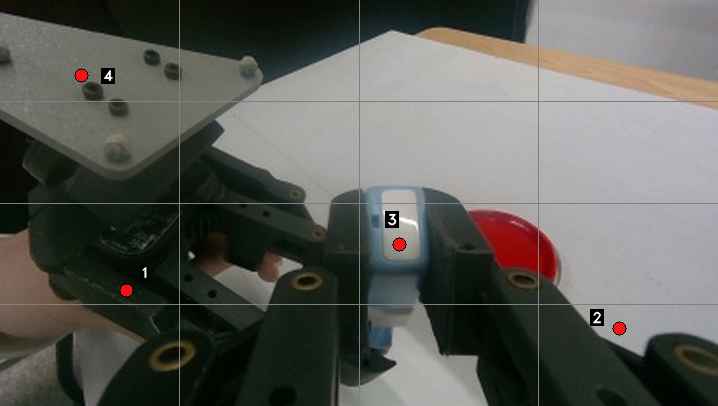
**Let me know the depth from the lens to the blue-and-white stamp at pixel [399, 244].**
Approximately 88 mm.

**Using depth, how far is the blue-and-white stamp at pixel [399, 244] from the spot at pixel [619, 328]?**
Approximately 177 mm.

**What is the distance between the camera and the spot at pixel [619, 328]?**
Approximately 198 mm.

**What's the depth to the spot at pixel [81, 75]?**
Approximately 92 mm.

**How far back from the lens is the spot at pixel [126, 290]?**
Approximately 117 mm.

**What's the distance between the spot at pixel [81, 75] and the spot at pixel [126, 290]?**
Approximately 64 mm.

